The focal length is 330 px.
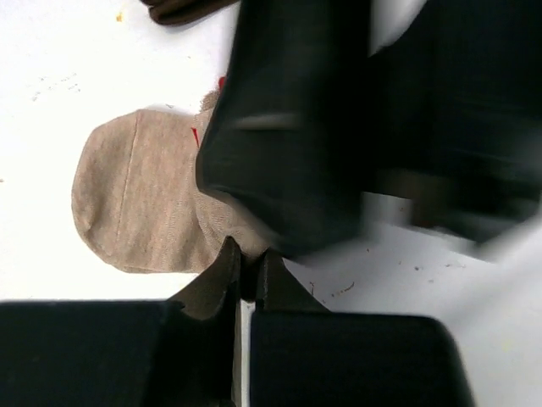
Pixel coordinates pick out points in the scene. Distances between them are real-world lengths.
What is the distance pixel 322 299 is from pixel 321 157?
12.2 centimetres

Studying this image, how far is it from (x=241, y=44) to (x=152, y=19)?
5.07 inches

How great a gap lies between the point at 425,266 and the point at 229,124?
0.134 meters

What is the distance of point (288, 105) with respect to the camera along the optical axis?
2.63 inches

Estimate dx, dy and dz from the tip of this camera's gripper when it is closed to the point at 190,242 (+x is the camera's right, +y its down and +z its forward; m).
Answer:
(-0.032, 0.000, 0.011)

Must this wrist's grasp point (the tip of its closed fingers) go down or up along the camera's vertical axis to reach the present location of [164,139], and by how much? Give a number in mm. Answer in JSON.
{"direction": "up", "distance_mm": 50}

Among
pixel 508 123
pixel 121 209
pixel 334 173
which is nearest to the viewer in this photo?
pixel 508 123

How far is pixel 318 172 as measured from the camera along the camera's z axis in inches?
2.54

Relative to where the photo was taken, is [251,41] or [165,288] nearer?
[251,41]

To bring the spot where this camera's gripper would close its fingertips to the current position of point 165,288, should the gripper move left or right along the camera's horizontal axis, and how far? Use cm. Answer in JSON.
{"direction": "left", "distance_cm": 4.8}

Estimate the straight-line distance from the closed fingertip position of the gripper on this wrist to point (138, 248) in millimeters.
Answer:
59

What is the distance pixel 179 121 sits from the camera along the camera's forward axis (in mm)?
164

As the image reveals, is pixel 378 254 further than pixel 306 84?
Yes

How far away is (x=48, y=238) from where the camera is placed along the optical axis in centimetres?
17.1

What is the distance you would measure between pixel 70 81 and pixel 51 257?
93mm

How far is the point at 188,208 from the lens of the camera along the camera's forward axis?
0.159 m

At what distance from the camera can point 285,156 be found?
71 millimetres

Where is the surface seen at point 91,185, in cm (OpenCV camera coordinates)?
(-8.5, -1.0, 15.7)

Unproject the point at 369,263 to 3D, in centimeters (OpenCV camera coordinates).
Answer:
(5.1, 3.0, 17.0)

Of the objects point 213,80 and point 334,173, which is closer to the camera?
point 334,173

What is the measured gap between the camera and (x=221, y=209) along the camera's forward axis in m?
0.131

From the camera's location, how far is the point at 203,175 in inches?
4.19

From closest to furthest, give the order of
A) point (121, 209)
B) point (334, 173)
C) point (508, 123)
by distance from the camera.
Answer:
point (508, 123), point (334, 173), point (121, 209)

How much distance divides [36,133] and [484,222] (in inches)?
7.96

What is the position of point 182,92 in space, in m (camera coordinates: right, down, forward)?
(-0.046, -0.059, 0.174)

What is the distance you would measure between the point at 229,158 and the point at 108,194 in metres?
0.096

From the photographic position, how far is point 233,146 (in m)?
0.088
